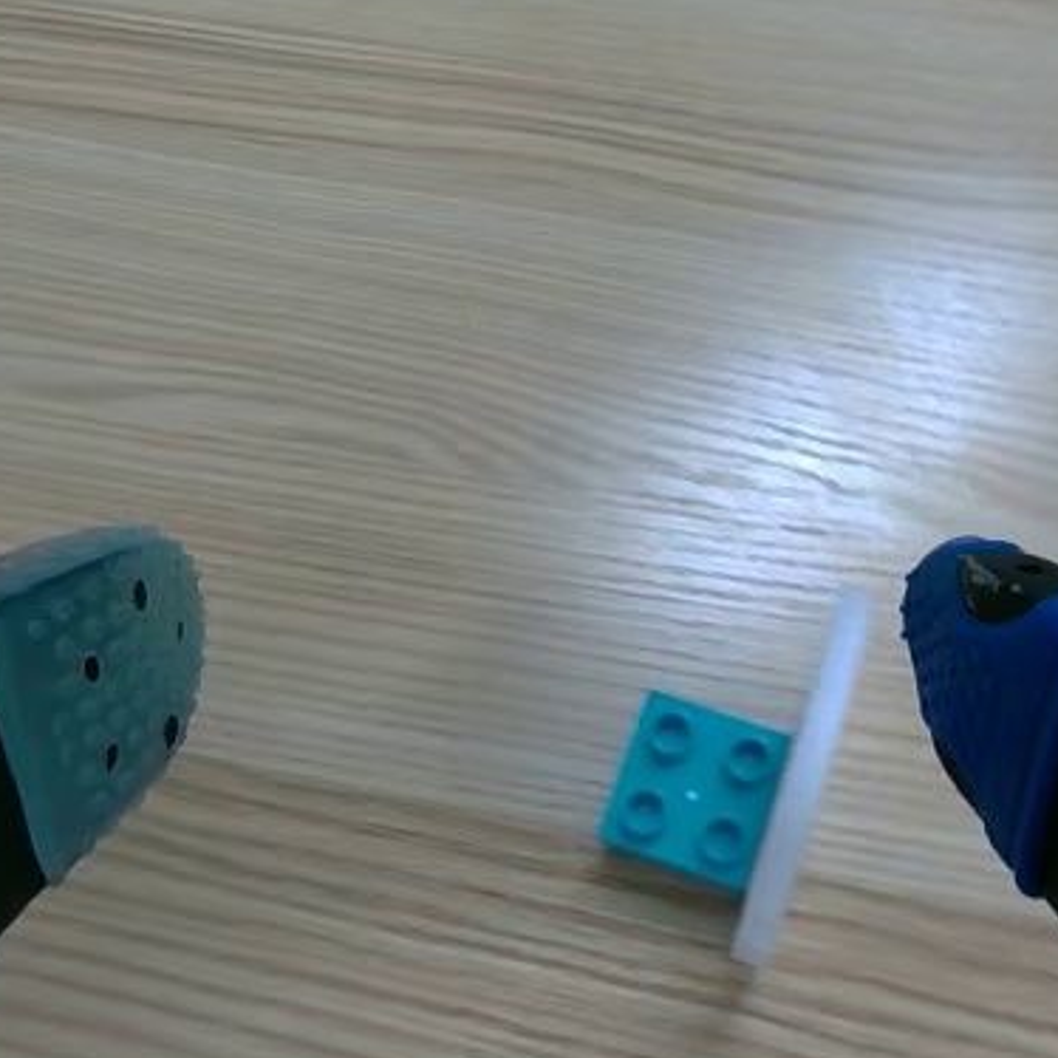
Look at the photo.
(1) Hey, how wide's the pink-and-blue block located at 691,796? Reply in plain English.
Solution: Around 3.1 cm across.
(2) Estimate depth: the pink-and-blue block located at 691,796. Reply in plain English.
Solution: Around 22.3 cm.
